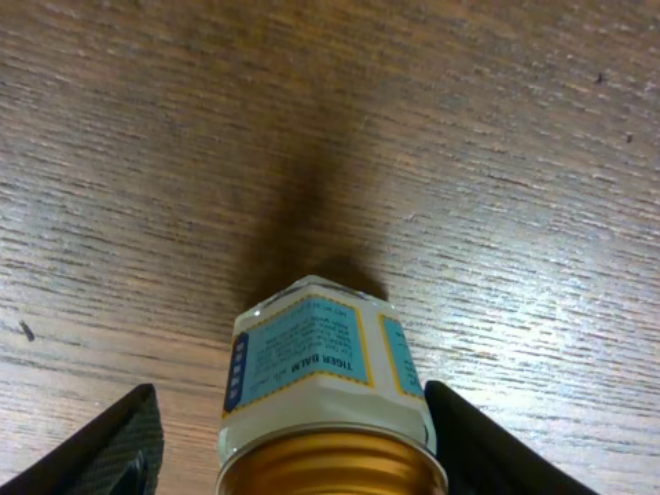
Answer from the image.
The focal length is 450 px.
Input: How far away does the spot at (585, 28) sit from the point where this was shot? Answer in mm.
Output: 81mm
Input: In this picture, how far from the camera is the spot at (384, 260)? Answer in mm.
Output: 103mm
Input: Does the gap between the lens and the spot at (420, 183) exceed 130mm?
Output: No
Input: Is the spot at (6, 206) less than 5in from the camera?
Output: Yes
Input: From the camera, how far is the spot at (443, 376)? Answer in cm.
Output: 12cm
